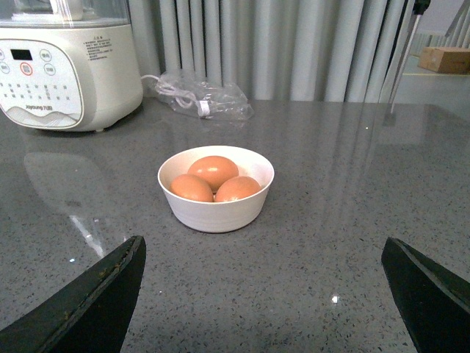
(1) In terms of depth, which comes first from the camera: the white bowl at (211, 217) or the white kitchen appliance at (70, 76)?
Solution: The white bowl.
